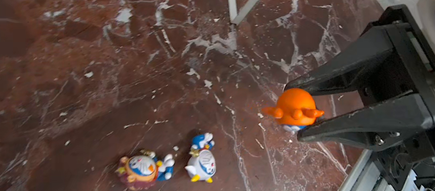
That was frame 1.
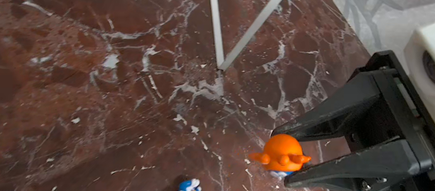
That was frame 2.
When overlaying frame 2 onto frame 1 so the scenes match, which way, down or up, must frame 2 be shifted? Up.
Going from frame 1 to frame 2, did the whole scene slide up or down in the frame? Down.
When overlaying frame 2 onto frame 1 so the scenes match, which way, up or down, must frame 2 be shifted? Up.
